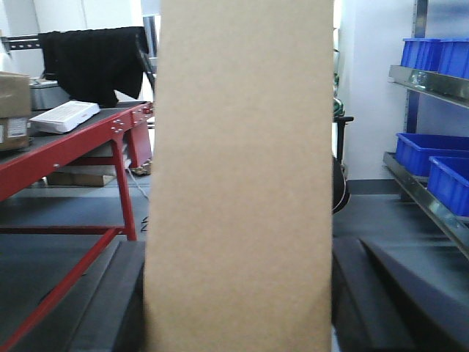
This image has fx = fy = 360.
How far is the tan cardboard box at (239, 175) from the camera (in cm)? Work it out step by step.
True size: about 4.4 cm
Edge pixels: (151, 175), (331, 176)
Size in pixels = sqrt((331 - 151)^2 + (176 - 175)^2) = 180 px
Depth = focal length * true size / size in pixels = 360 * 4.4 / 180 = 8.8 cm
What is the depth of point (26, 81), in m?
1.178
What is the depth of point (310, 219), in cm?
8.7
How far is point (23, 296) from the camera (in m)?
1.712
